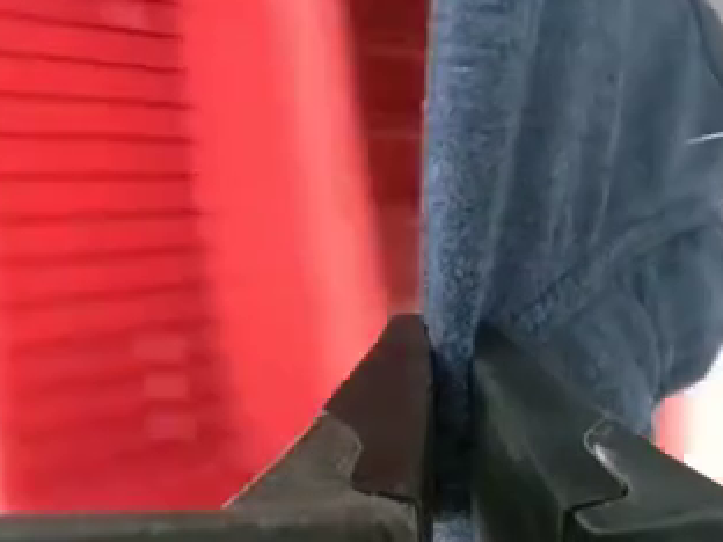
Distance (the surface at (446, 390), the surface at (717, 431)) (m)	0.31
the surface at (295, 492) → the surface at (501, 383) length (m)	0.03
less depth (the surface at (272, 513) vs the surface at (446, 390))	surface at (272, 513)
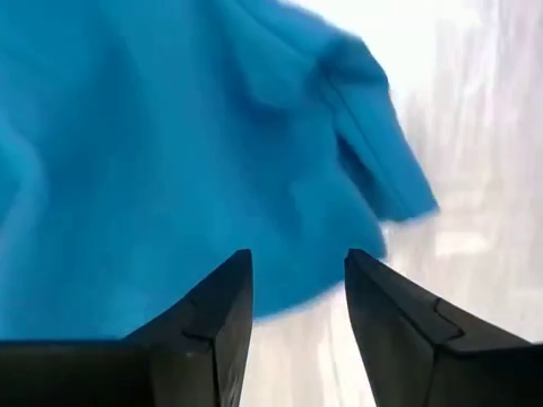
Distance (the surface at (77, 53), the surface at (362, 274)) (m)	0.13
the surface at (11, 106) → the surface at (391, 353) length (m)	0.16
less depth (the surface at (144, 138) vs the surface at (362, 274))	surface at (362, 274)
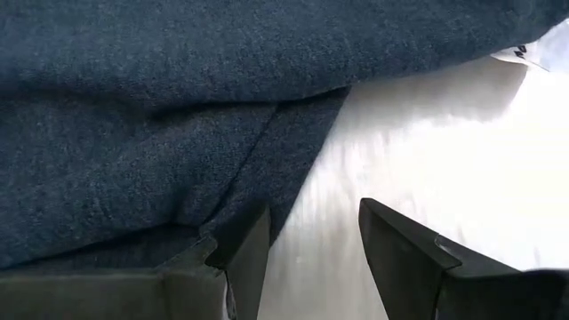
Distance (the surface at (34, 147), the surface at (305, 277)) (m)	0.12
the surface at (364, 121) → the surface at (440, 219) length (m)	0.05
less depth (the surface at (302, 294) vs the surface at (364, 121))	surface at (302, 294)
